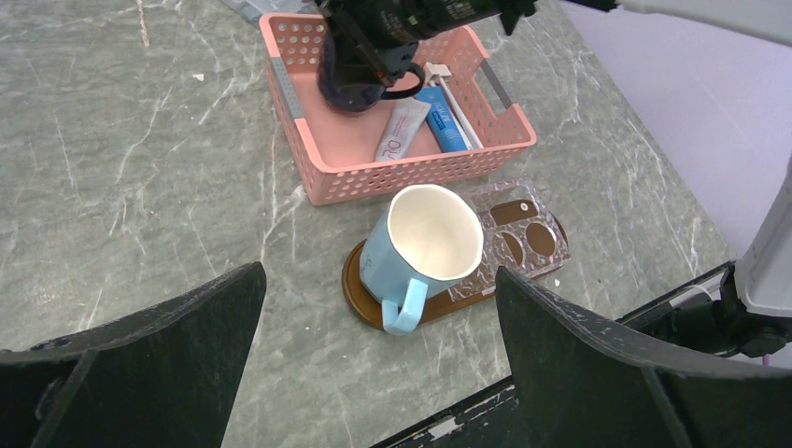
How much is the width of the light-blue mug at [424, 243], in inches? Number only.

2.8

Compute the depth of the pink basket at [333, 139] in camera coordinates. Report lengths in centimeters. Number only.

49.0

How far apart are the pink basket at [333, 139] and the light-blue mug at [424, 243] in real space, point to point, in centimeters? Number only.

20.3

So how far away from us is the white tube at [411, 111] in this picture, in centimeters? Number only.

53.5

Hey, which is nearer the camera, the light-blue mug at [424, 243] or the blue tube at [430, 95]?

light-blue mug

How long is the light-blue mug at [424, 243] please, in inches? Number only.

4.5

